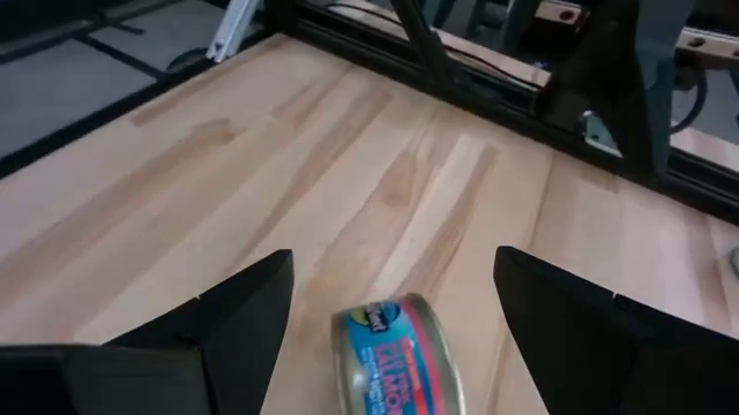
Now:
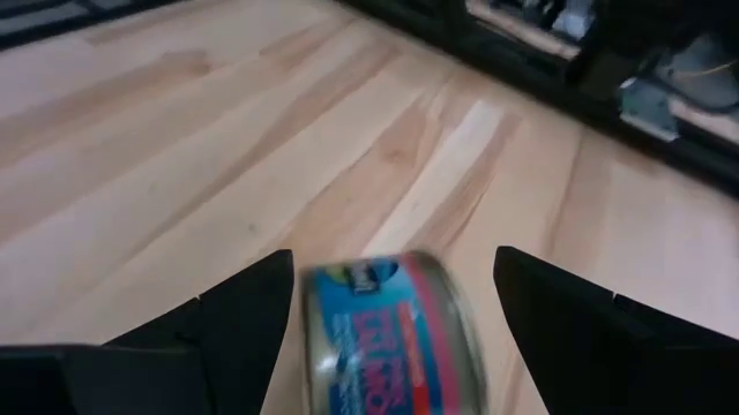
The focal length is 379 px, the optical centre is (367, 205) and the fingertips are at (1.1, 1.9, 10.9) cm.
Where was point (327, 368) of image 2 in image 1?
[358, 382]
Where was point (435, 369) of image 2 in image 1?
[429, 383]
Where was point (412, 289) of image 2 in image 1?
[410, 326]
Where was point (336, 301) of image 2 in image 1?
[361, 337]
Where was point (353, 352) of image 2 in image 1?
[376, 372]
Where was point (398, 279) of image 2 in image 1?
[401, 319]
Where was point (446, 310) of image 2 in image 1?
[433, 339]
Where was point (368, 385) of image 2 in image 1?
[386, 394]
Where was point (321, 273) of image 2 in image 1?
[349, 316]
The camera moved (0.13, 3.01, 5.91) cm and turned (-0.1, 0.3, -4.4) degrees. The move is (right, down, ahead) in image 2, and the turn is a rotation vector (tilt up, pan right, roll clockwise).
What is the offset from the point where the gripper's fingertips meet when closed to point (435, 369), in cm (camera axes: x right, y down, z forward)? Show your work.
In image 1: (429, 383)
Lens distortion: small
Corrected for the turn = (429, 383) rotated by (0.1, -0.3, 4.4) degrees = (413, 386)
Shift in x = 413 - 435 = -22 px
Pixels from centre = 413 - 367 = 46 px
Depth = (focal length * move right - pixels from centre * move ahead) / shift = (379 * 0.13 - 46 * 5.91) / (-22) = (49.27 - 271.86) / (-22) = -222.59 / (-22) = 10.1 cm
Right of the camera = (x - centre x) * depth / focal length = (435 - 367) * 10.1 / 379 = 1.8 cm
Down from the camera = (y - centre y) * depth / focal length = (369 - 205) * 10.1 / 379 = 4.4 cm
From the fingertips = (right, down, depth) - fingertips = (1.8, 4.4, 10.1) - (1.1, 1.9, 10.9) = (0.7, 2.5, -0.8) cm
Between the fingers? no
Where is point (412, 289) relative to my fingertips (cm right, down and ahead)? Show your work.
In image 1: (410, 326)
Lens distortion: small
Corrected for the turn = (410, 326) rotated by (0.1, -0.3, 4.4) degrees = (399, 328)
Shift in y = 328 - 289 = 39 px
Pixels from centre = 328 - 205 = 123 px
Depth = (focal length * move down - pixels from centre * move ahead) / shift = (379 * 3.01 - 123 * 5.91) / 39 = (1140.79 - 726.93) / 39 = 413.86 / 39 = 10.6 cm
Right of the camera = (x - centre x) * depth / focal length = (412 - 367) * 10.6 / 379 = 1.3 cm
Down from the camera = (y - centre y) * depth / focal length = (289 - 205) * 10.6 / 379 = 2.3 cm
From the fingertips = (right, down, depth) - fingertips = (1.3, 2.3, 10.6) - (1.1, 1.9, 10.9) = (0.2, 0.4, -0.3) cm
Between the fingers? yes
